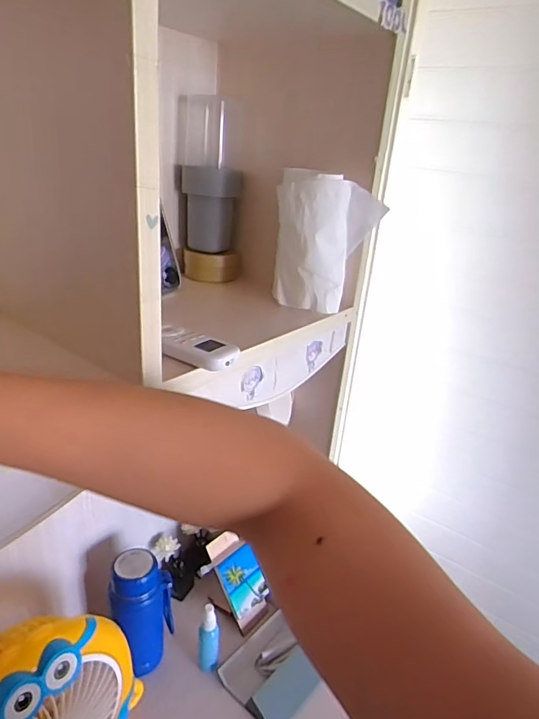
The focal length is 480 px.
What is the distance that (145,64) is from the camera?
0.29m

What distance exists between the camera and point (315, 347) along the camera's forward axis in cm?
58.2

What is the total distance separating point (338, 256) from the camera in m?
0.56

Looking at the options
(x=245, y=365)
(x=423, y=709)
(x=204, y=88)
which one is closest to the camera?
(x=423, y=709)

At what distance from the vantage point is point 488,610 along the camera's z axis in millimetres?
1634

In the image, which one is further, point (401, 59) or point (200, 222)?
point (401, 59)

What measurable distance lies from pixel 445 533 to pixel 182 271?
136.4 cm

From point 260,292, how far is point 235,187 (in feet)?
0.48

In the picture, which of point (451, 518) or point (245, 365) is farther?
point (451, 518)

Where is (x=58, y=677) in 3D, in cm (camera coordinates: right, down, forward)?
(-22.5, 34.1, 51.4)

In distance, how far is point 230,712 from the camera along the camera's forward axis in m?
0.72

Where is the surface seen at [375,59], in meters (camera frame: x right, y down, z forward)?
(0.114, -0.322, 0.518)

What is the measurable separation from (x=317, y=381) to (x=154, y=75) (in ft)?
1.53

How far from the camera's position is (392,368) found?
159.0cm

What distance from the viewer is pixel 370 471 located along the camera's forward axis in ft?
6.04

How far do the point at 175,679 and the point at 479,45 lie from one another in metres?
1.43

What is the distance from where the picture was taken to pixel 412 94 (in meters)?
1.36

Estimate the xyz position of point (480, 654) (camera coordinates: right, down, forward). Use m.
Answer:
(0.105, 0.147, 0.239)

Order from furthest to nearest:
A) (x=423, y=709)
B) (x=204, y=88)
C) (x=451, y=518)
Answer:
(x=451, y=518) > (x=204, y=88) > (x=423, y=709)

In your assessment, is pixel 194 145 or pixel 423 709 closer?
pixel 423 709

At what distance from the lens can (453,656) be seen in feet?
0.80

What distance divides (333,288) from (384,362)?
3.499ft

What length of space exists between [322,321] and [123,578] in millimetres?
468
